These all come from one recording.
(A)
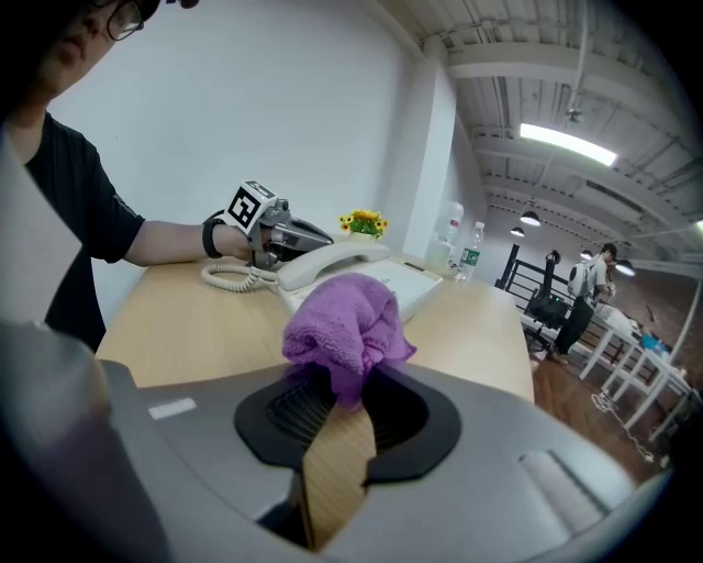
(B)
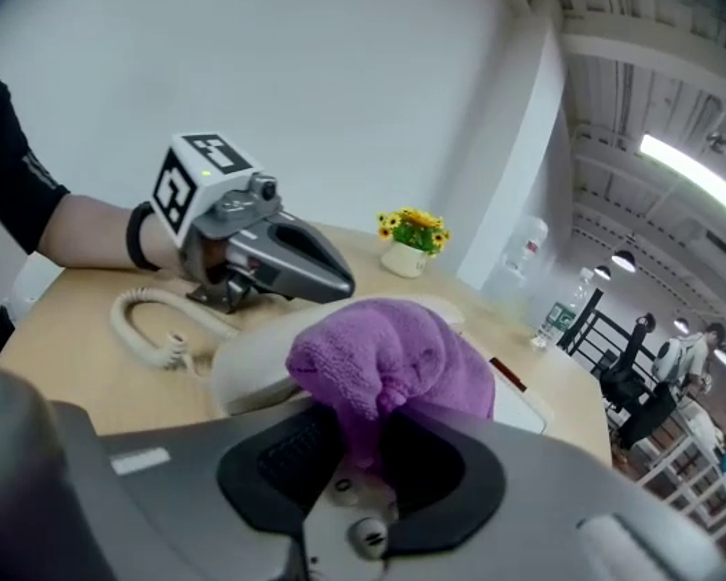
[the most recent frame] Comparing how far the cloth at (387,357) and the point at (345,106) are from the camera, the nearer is the cloth at (387,357).
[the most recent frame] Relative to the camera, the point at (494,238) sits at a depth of 1131 mm.
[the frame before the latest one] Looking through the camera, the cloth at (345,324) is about 82 mm away.
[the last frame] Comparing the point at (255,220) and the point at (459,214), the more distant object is the point at (459,214).
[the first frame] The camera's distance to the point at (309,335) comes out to 80 mm.
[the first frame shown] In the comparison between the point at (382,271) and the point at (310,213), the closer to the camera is the point at (382,271).
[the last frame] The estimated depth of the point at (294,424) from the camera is 66 mm.
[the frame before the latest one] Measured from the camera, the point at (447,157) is 1276 mm away.
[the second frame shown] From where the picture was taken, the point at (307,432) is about 66 mm away.
